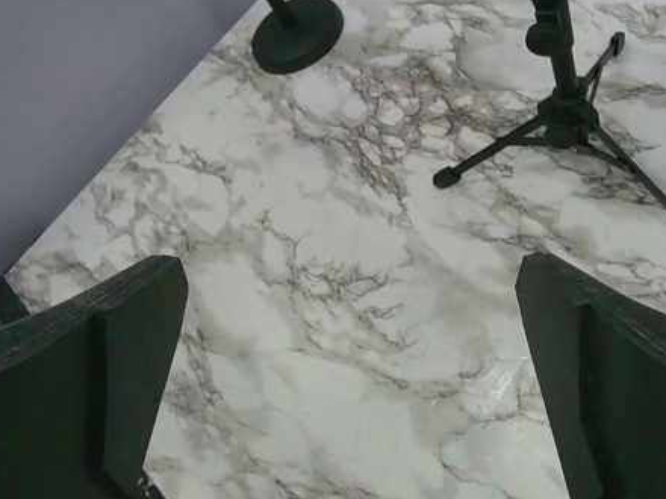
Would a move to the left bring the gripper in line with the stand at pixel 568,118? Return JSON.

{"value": false}

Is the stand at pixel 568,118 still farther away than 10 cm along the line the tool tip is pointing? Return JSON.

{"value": true}

